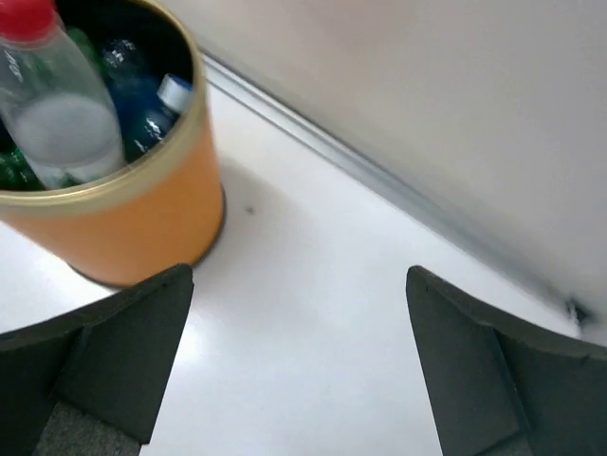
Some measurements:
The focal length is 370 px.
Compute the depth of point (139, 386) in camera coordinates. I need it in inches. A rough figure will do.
Around 4 inches
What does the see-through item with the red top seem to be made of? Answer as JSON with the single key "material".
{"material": "plastic"}
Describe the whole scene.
An orange bin filled with bottles stands on a pale, shiny floor near a light-coloured wall. Two dark gripper fingers reach in from the bottom of the view, with nothing held between them.
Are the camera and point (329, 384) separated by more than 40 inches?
No
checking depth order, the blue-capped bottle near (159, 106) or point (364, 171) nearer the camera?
The blue-capped bottle near (159, 106)
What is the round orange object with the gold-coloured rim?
It is a bin.
